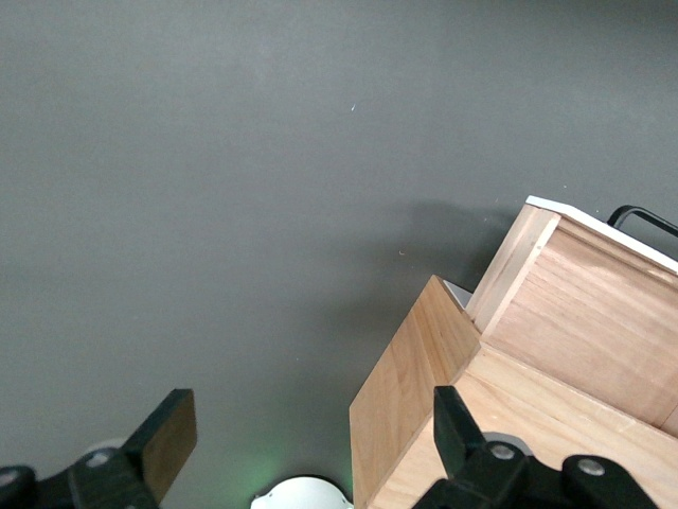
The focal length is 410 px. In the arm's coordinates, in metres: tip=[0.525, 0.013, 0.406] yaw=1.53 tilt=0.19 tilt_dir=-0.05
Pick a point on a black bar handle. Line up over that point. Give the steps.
Black bar handle: at (625, 211)
Where the gripper would land: (334, 221)
Offset right in the picture ≈ 0.301 m
Offset up in the picture ≈ 0.032 m
Picture right, in the arm's axes = (cos(yaw), sin(yaw)) = (cos(1.53), sin(1.53)) = (0.041, 0.999)
Picture up, in the arm's axes = (-sin(yaw), cos(yaw)) = (-0.999, 0.041)
Move = offset right × picture right + offset up × picture up = 0.301 × (0.041, 0.999) + 0.032 × (-0.999, 0.041) = (-0.020, 0.302) m
Goal = tip + move = (0.525, 0.013) + (-0.020, 0.302) = (0.505, 0.315) m
Distance to move = √((-0.020)² + 0.302²) = 0.303 m
Lined up before moving (within 0.02 m)? 0.303 ≥ 0.02, so no
